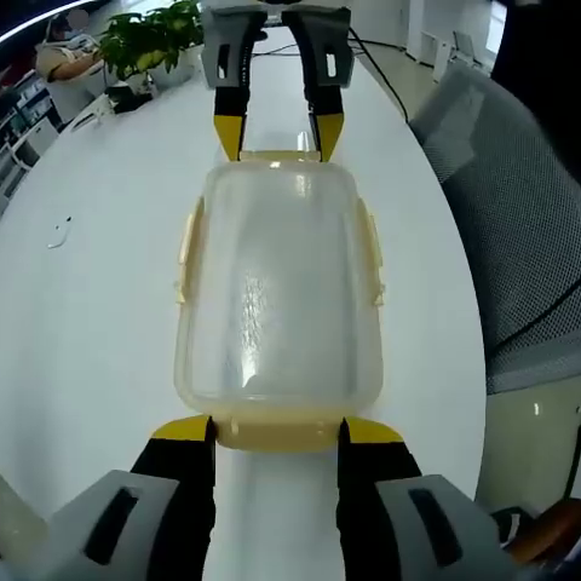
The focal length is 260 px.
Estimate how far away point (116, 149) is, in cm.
39.2
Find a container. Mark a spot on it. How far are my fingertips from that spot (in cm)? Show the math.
Where the fingertips would meet: at (273, 397), depth ~ 12.4 cm
Container: at (280, 289), depth ~ 13.3 cm
Ahead = object depth - fingertip depth = 13.3 - 12.4 = 0.9 cm
Right of the fingertips ~ 0.3 cm
Down from the fingertips ~ -5.5 cm
Distance = sqrt(ahead**2 + right**2 + down**2) = sqrt(0.9**2 + 0.3**2 + (-5.5)**2) = 5.6 cm
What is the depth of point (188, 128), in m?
0.372
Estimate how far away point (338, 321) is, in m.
0.128
